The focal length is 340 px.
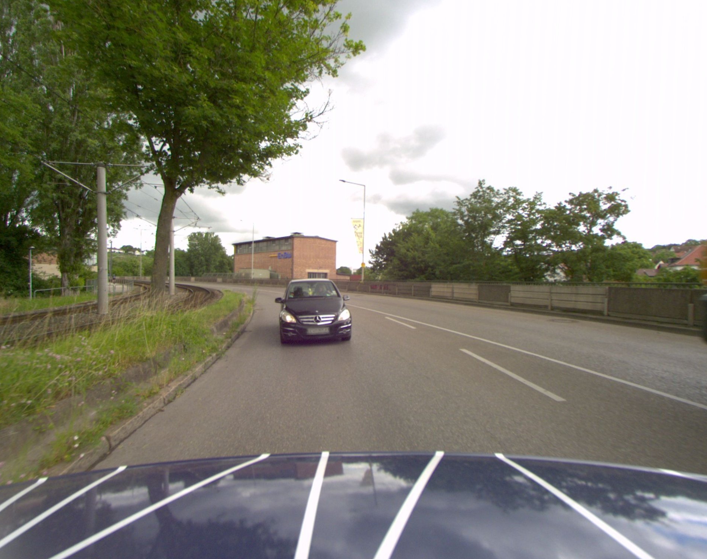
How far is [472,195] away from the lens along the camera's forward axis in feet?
89.9

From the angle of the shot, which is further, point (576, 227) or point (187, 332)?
point (576, 227)

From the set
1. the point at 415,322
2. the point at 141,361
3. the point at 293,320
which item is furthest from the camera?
the point at 415,322

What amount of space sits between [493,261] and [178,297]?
2549 cm

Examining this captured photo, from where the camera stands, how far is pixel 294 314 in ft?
25.9

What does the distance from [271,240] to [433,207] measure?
107ft

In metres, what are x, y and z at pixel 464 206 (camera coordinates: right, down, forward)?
(8.70, -5.77, 27.60)

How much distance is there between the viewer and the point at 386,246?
1704 inches

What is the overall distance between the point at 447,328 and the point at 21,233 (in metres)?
34.5

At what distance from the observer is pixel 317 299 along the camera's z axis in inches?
384

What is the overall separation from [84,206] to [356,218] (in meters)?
23.3

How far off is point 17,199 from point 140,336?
32.8 m

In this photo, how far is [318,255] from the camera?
64.1 metres

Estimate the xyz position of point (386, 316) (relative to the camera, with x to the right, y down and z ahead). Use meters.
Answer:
(1.31, 1.53, 13.98)

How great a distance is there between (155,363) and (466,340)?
6948mm

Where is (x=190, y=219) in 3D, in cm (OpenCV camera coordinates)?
(-1379, -508, 2753)

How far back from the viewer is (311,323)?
302 inches

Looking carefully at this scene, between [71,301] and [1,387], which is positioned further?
[71,301]

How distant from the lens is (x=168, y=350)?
5643 mm

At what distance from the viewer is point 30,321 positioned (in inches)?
462

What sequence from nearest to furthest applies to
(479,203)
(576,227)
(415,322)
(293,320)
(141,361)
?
(141,361), (293,320), (415,322), (576,227), (479,203)

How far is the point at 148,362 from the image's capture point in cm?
505

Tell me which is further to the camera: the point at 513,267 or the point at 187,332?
the point at 513,267
